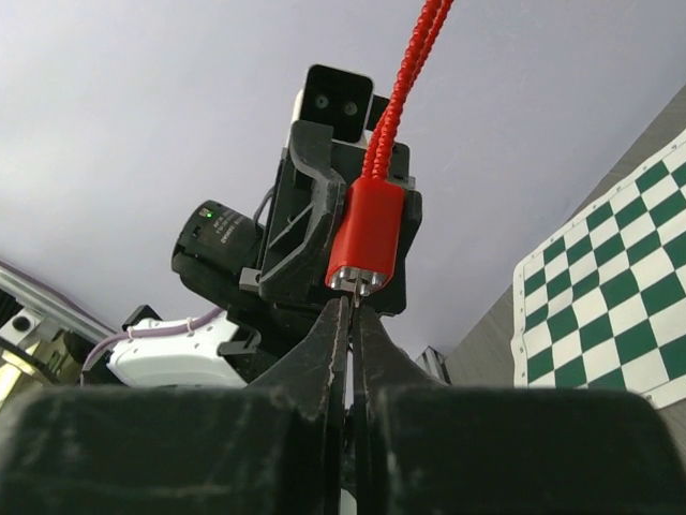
Estimate the camera's range to the spot at pixel (210, 145).
A. 70 cm
B. 140 cm
Answer: A
Guess how far the spot at pixel (505, 294) is from the lens.
A. 40 cm
B. 67 cm
C. 112 cm
D. 24 cm
Answer: B
The spot at pixel (601, 329) is how far from the camera?
A. 77 cm
B. 46 cm
C. 27 cm
Answer: B
Calculate the distance from the spot at pixel (121, 132) to the spot at pixel (210, 145).
A. 13 cm
B. 7 cm
Answer: A
What is the distance between the camera and the spot at pixel (121, 132)?
A. 141 cm
B. 70 cm
Answer: B
